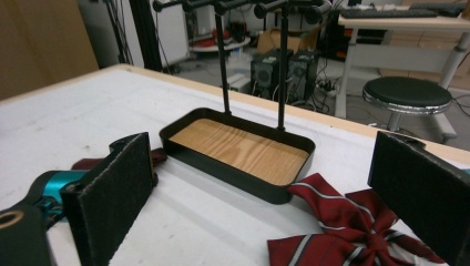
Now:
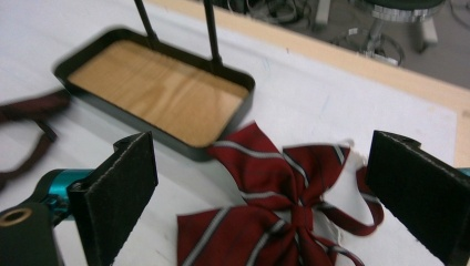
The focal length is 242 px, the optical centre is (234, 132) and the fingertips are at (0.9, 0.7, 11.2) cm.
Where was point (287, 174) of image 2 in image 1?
[355, 211]
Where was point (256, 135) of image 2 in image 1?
[322, 182]
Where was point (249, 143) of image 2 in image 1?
[318, 187]
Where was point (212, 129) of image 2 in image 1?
[284, 178]
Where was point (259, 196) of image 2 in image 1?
[335, 228]
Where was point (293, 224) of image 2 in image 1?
[372, 249]
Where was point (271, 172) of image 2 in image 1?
[340, 210]
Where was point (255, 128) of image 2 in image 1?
[320, 176]
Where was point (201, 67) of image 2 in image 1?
[266, 136]
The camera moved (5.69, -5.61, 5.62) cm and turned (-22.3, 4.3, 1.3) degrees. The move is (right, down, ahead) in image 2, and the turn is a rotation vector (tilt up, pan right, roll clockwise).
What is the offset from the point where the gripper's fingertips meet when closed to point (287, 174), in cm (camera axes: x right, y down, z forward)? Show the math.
Match in image 1: (355, 211)
Lens distortion: small
Without the rotation = (355, 211) rotated by (22.3, -4.3, -1.3) degrees = (329, 111)
Shift in y = 111 - 174 = -63 px
Pixels from centre = 111 - 132 = -21 px
Depth = (focal length * move down - pixels from centre * move ahead) / shift = (242 * (-5.61) - (-21) * 5.62) / (-63) = (-1357.62 - (-118.02)) / (-63) = -1239.6 / (-63) = 19.7 cm
Right of the camera = (x - centre x) * depth / focal length = (287 - 234) * 19.7 / 242 = 4.3 cm
Down from the camera = (y - centre y) * depth / focal length = (174 - 132) * 19.7 / 242 = 3.4 cm
From the fingertips = (right, down, depth) - fingertips = (4.3, 3.4, 19.7) - (0.9, 0.7, 11.2) = (3.4, 2.7, 8.5) cm
If I closed now, would that point be between the fingertips? no
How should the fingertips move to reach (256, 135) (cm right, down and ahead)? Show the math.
Match in image 1: (322, 182)
Lens distortion: small
Without the rotation = (322, 182) rotated by (22.3, -4.3, -1.3) degrees = (302, 85)
Shift in y = 85 - 135 = -50 px
Pixels from centre = 85 - 132 = -47 px
Depth = (focal length * move down - pixels from centre * move ahead) / shift = (242 * (-5.61) - (-47) * 5.62) / (-50) = (-1357.62 - (-264.14)) / (-50) = -1093.48 / (-50) = 21.9 cm
Right of the camera = (x - centre x) * depth / focal length = (256 - 234) * 21.9 / 242 = 2.0 cm
Down from the camera = (y - centre y) * depth / focal length = (135 - 132) * 21.9 / 242 = 0.3 cm
From the fingertips = (right, down, depth) - fingertips = (2.0, 0.3, 21.9) - (0.9, 0.7, 11.2) = (1.1, -0.4, 10.7) cm
If I closed now, would that point be between the fingertips? no
